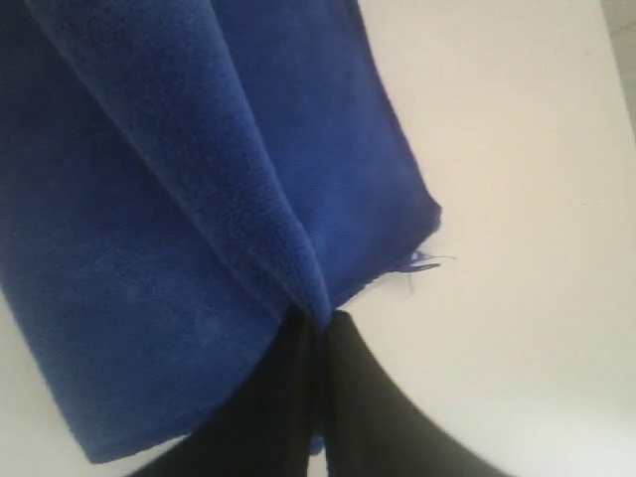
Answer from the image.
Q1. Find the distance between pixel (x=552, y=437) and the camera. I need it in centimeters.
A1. Roughly 32.3 centimeters.

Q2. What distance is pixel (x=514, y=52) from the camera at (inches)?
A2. 13.6 inches.

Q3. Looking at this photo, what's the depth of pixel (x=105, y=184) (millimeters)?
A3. 180 millimeters.

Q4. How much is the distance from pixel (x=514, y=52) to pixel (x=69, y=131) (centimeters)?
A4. About 29.6 centimeters apart.

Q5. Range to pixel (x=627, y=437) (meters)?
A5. Around 0.365 meters.

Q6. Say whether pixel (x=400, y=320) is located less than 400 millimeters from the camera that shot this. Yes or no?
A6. Yes.

